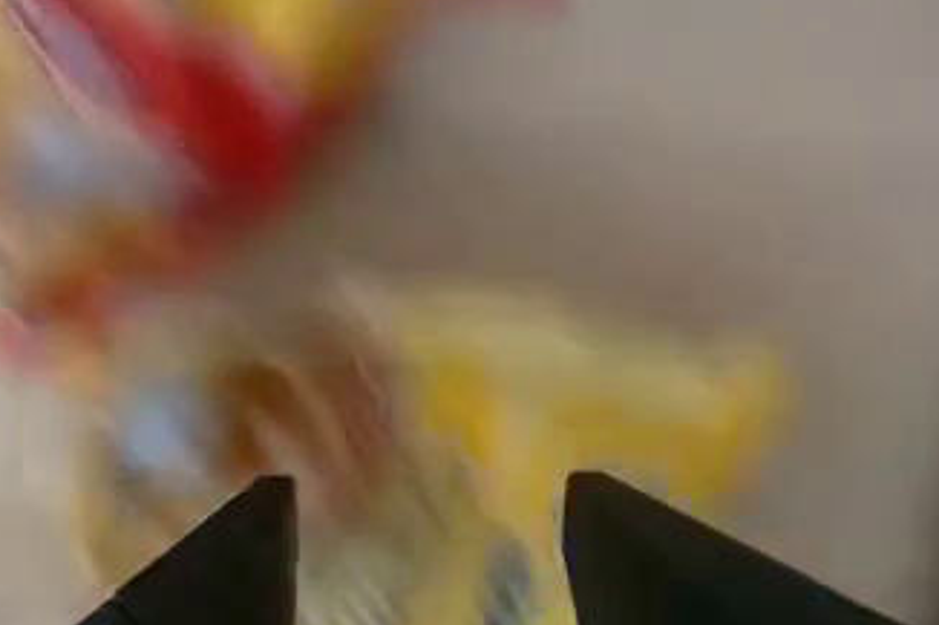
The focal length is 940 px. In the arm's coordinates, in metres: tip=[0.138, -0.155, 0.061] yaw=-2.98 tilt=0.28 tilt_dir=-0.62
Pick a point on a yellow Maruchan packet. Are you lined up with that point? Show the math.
Yellow Maruchan packet: pixel (433, 398)
Going straight down, the gripper lands at: (472, 398)
Offset right in the image ≈ -0.007 m
Offset up in the image ≈ 0.000 m
Image right, in the arm's axes = (cos(yaw), sin(yaw)) = (cos(-2.98), sin(-2.98)) = (-0.987, -0.161)
Image up, in the arm's axes = (-sin(yaw), cos(yaw)) = (0.161, -0.987)
Move = offset right · image right + offset up · image up = -0.007 · (-0.987, -0.161) + 0.000 · (0.161, -0.987) = (0.007, 0.001) m
Target = tip + move = (0.138, -0.155) + (0.007, 0.001) = (0.145, -0.154) m
Length of the move = √(0.007² + 0.001²) = 0.007 m
Lined up (within 0.02 m)? 0.007 < 0.02, so yes
